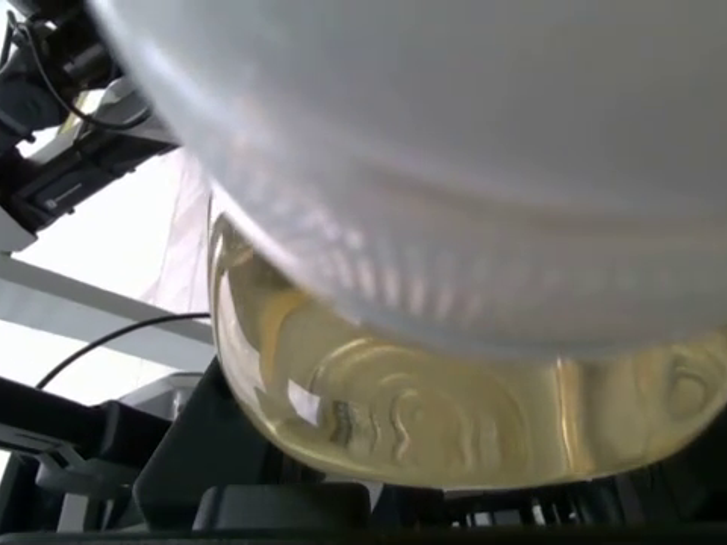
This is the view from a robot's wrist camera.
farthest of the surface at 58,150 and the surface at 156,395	The surface at 58,150
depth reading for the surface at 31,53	45.2 cm
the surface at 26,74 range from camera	45.8 cm
